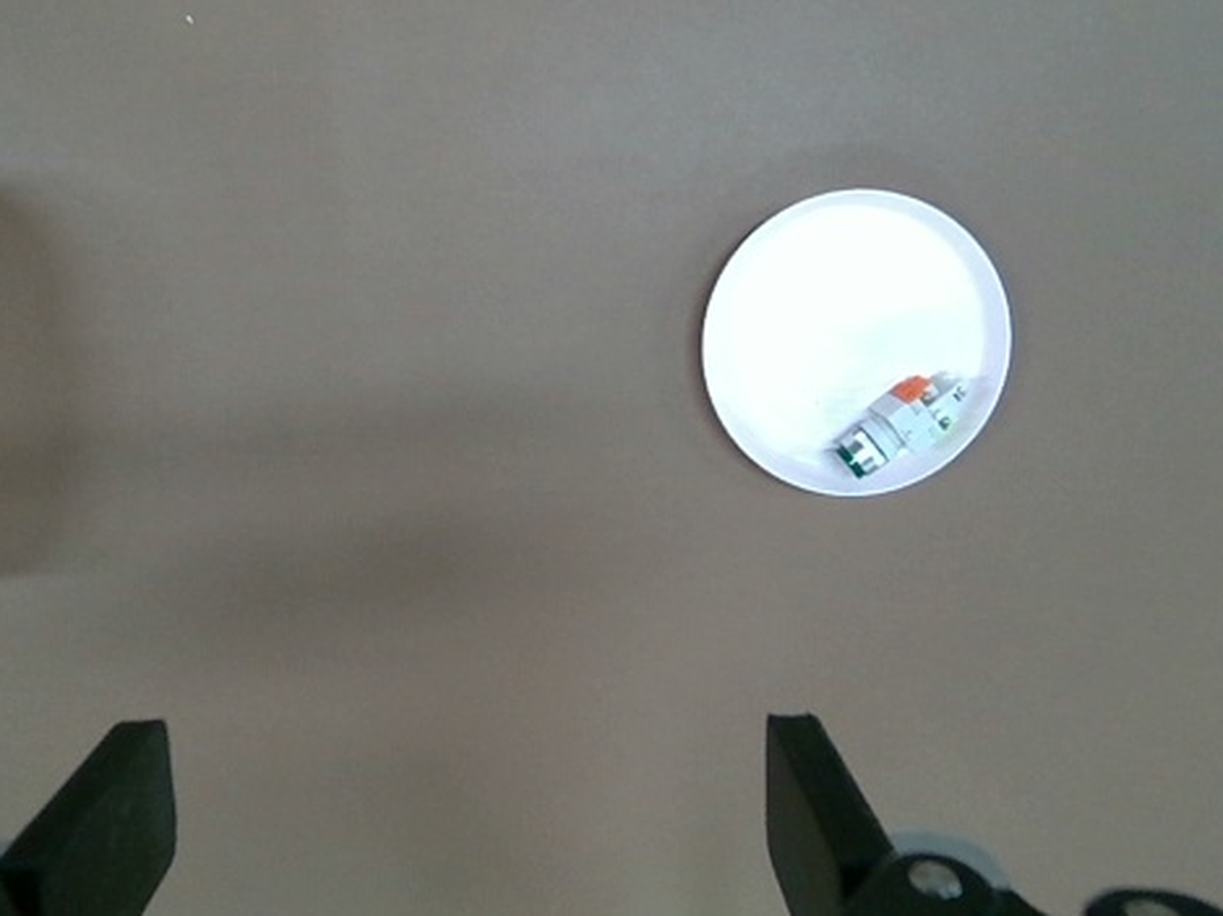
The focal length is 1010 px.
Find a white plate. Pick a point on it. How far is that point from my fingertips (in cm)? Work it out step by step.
Where the fingertips would meet: at (469, 737), depth ≈ 16.4 cm
White plate: at (856, 293), depth ≈ 61.3 cm
Ahead = object depth - fingertip depth = 61.3 - 16.4 = 44.9 cm
Right of the fingertips ≈ 20.6 cm
Down from the fingertips ≈ -10.6 cm
Distance = sqrt(ahead^2 + right^2 + down^2) = sqrt(44.9^2 + 20.6^2 + (-10.6)^2) = 50.5 cm
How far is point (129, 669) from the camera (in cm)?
65.8
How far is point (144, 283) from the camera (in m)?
0.626
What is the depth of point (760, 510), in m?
0.637
